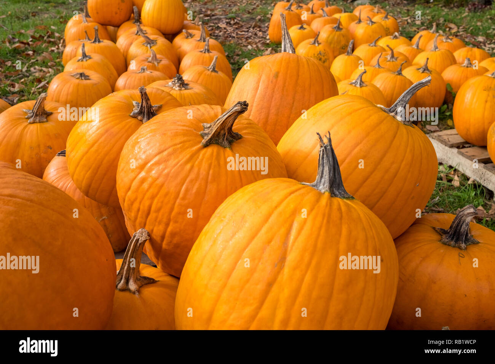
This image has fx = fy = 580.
Query: Need the camera-distance difference: the surface at (429, 249) minus the pumpkin stem at (328, 171). Give it in mm.
Result: 208 mm
Query: Compute the depth of the surface at (358, 216) in camera coordinates. Give it in mm.
Result: 859 mm
Query: Does the pumpkin at (290, 259) fall at a range of less than 600 mm from the camera? Write 1 for yes and 0 for no.
Result: 0
